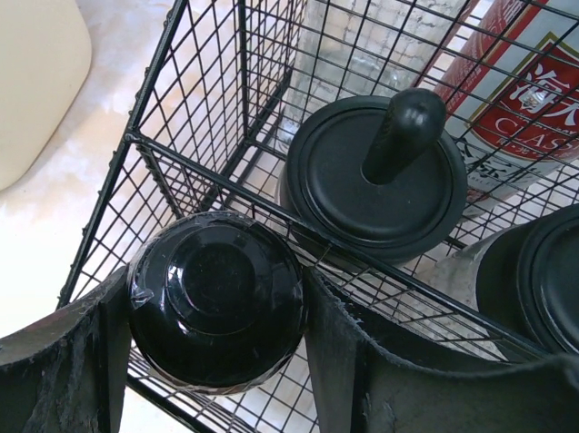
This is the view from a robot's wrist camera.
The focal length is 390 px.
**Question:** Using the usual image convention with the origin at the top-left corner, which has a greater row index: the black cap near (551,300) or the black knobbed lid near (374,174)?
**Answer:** The black cap

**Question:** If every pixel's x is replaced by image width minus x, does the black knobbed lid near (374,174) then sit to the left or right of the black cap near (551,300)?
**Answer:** Right

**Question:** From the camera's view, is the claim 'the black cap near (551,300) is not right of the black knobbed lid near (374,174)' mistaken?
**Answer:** Yes

